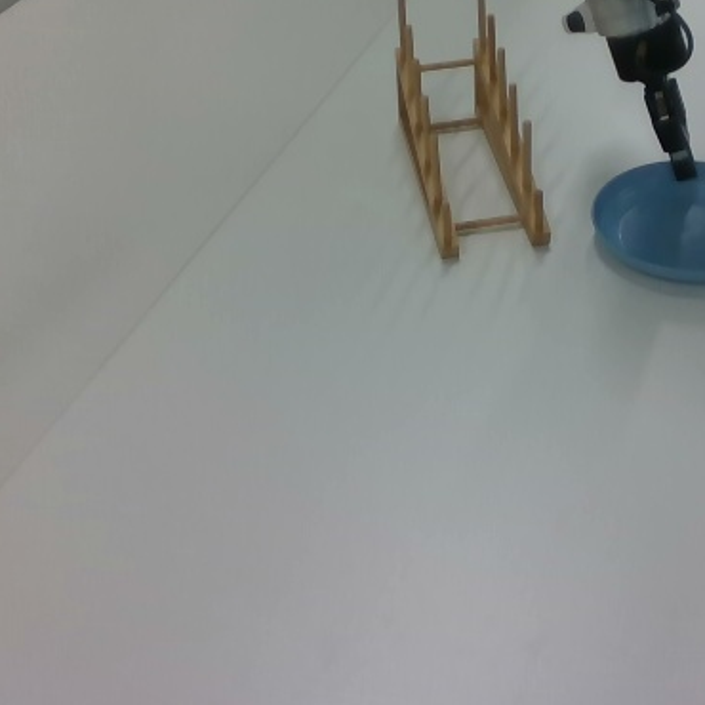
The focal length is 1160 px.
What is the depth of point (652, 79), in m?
1.200
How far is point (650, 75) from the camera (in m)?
1.199
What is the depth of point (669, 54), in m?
1.193
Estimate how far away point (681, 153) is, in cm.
124.9
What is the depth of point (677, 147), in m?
1.230
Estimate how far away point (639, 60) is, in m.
1.196
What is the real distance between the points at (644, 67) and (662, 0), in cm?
7.0
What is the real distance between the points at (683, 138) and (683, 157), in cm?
4.6
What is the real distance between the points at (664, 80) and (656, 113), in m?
0.038
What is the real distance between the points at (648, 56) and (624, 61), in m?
0.028
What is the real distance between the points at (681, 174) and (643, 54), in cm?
14.7
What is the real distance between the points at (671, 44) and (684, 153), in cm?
12.4
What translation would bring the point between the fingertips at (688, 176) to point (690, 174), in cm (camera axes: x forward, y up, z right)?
-1.8, 0.1, -0.3
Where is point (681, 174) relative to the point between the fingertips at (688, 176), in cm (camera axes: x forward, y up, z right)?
-1.7, 0.1, -1.3
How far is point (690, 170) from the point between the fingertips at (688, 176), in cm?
2.2
